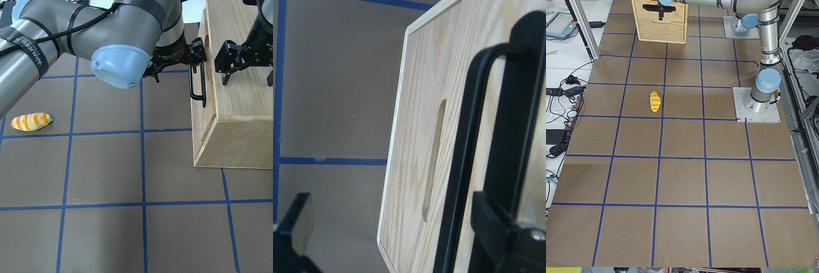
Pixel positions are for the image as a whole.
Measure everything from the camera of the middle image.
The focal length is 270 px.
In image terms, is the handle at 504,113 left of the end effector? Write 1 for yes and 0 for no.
0
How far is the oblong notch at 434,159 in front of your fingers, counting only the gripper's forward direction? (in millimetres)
Estimated 101 mm.
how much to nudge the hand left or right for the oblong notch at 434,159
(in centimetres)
5 cm to the right, approximately.
